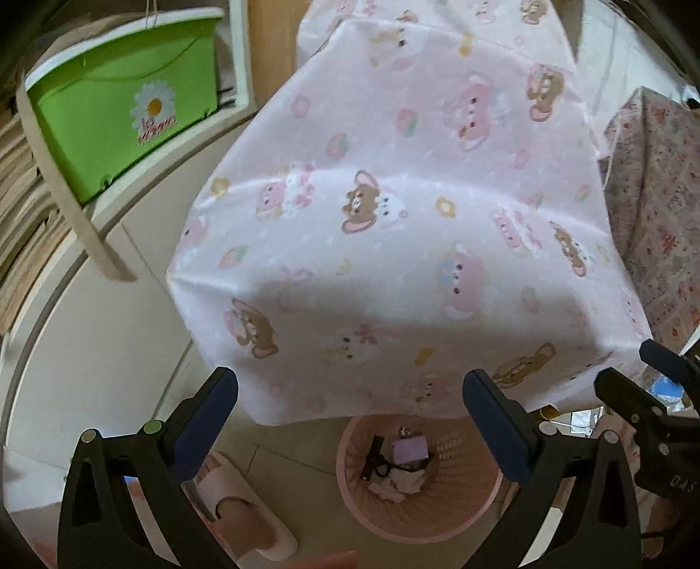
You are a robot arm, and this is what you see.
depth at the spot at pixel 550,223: 0.271 meters
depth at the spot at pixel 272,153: 0.256 meters
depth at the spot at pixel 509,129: 0.221 meters
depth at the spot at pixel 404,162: 0.272 meters
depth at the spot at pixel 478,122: 0.227 meters
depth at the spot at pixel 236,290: 0.200 meters
